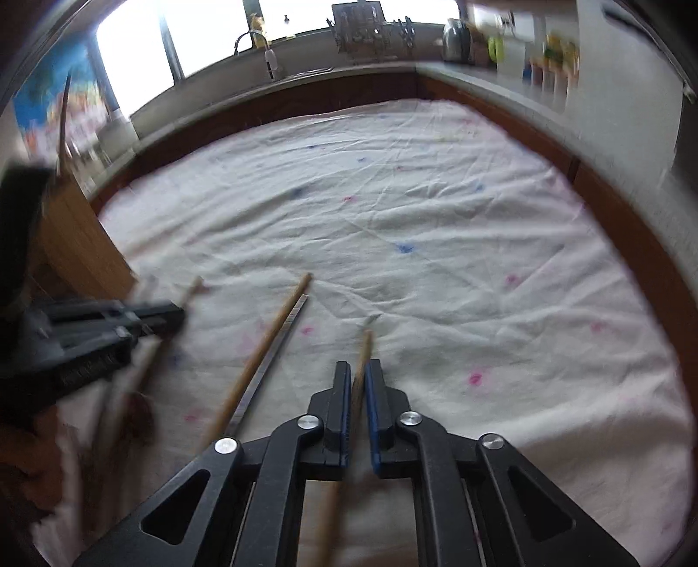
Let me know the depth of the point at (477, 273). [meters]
0.146 m

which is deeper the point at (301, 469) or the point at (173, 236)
the point at (173, 236)

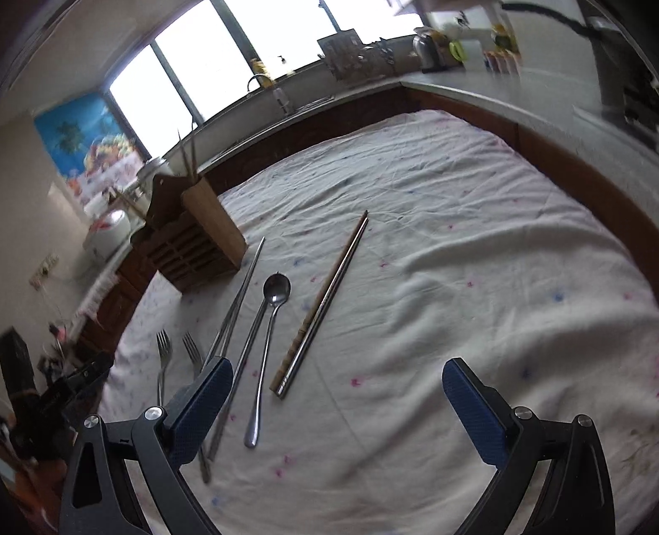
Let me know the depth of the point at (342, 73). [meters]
1.215 m

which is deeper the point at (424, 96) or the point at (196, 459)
the point at (424, 96)

